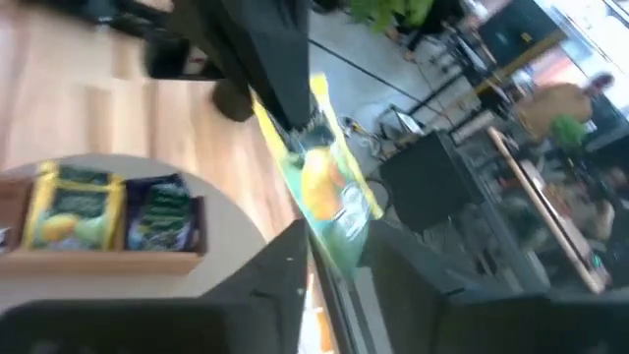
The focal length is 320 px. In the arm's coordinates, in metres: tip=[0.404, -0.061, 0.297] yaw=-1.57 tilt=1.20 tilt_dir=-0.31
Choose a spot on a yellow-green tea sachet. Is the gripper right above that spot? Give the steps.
Yellow-green tea sachet: at (329, 192)
Going straight down, the gripper lands at: (326, 243)
Gap right in the image ≈ -0.002 m
Gap up in the image ≈ 0.019 m
Image right, in the arm's axes = (cos(yaw), sin(yaw)) = (cos(-1.57), sin(-1.57)) = (0.001, -1.000)
Image up, in the arm's axes = (-sin(yaw), cos(yaw)) = (1.000, 0.001)
Move = gap right · image right + gap up · image up = -0.002 · (0.001, -1.000) + 0.019 · (1.000, 0.001) = (0.019, 0.002) m
Goal = tip + move = (0.404, -0.061) + (0.019, 0.002) = (0.423, -0.059) m
Length of the move = √(0.019² + 0.002²) = 0.019 m
Lined up (within 0.02 m)? 0.019 < 0.02, so yes
